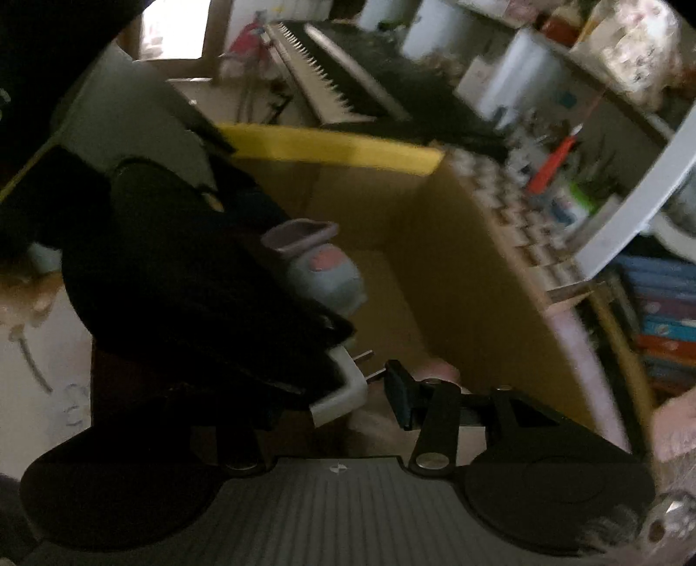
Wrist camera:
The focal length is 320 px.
Can you tell how far the spot at x=562, y=66 is from the camera?
About 47.5 centimetres

quick check: the white plug adapter near x=344, y=392 or the spot at x=261, y=136 closer to cam?
The white plug adapter near x=344, y=392

Which object lies further away from the lens, the spot at x=399, y=40 or the spot at x=202, y=60?
The spot at x=202, y=60

What distance separates the spot at x=427, y=94 from the camera?
About 56.7 centimetres

In this picture, how far from the camera is the spot at x=600, y=162?
About 45.1 centimetres

What's the camera depth reading for the spot at x=401, y=126?
About 45.1 centimetres

Give the 3D distance separating the spot at x=261, y=136 and the white plug adapter near x=344, y=392.
About 15.0 centimetres

